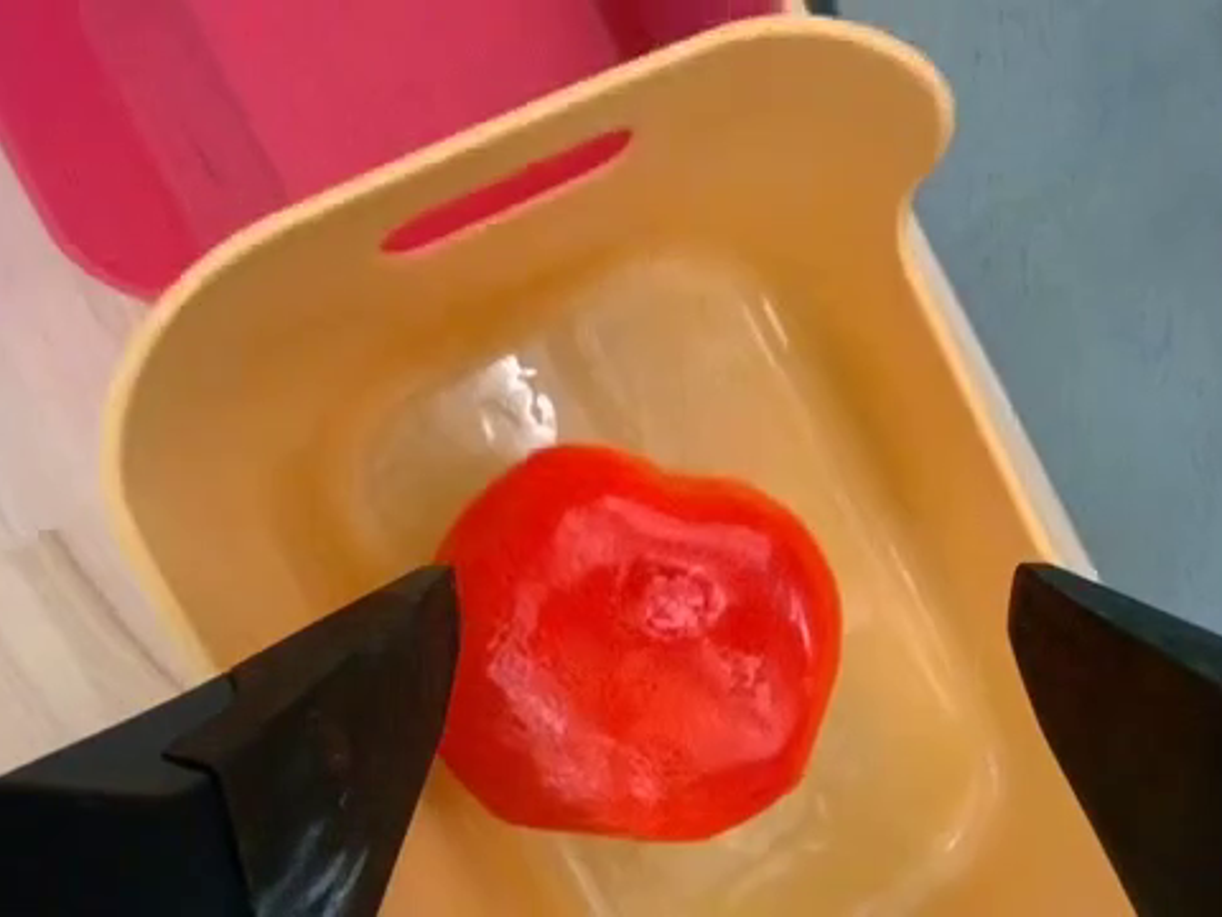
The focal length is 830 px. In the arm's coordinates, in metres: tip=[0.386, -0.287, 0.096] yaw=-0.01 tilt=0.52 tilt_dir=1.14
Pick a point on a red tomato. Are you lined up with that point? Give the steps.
Red tomato: pixel (645, 587)
Where the gripper would land: (679, 594)
Offset right in the image ≈ -0.006 m
Offset up in the image ≈ 0.001 m
Image right, in the arm's axes = (cos(yaw), sin(yaw)) = (cos(-0.01), sin(-0.01)) = (1.000, -0.010)
Image up, in the arm's axes = (-sin(yaw), cos(yaw)) = (0.010, 1.000)
Move = offset right × image right + offset up × image up = -0.006 × (1.000, -0.010) + 0.001 × (0.010, 1.000) = (-0.006, 0.001) m
Goal = tip + move = (0.386, -0.287) + (-0.006, 0.001) = (0.380, -0.286) m
Length of the move = √((-0.006)² + 0.001²) = 0.006 m
Lined up (within 0.02 m)? 0.006 < 0.02, so yes
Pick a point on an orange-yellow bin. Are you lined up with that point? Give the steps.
Orange-yellow bin: pixel (681, 314)
Where the gripper would land: (679, 594)
Offset right in the image ≈ 0.013 m
Offset up in the image ≈ 0.065 m
Image right, in the arm's axes = (cos(yaw), sin(yaw)) = (cos(-0.01), sin(-0.01)) = (1.000, -0.010)
Image up, in the arm's axes = (-sin(yaw), cos(yaw)) = (0.010, 1.000)
Move = offset right × image right + offset up × image up = 0.013 × (1.000, -0.010) + 0.065 × (0.010, 1.000) = (0.014, 0.065) m
Goal = tip + move = (0.386, -0.287) + (0.014, 0.065) = (0.400, -0.222) m
Length of the move = √(0.014² + 0.065²) = 0.066 m
Lined up (within 0.02 m)? 0.066 ≥ 0.02, so no
